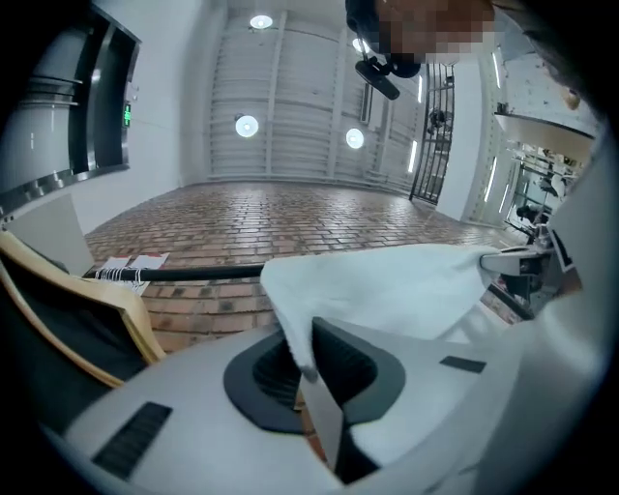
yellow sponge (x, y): Yellow sponge not visible.
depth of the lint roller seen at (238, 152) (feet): Not in this picture.
nearer to lens (the point at (325, 145) / the rail seen at (185, 275)): rail seen at (185, 275)
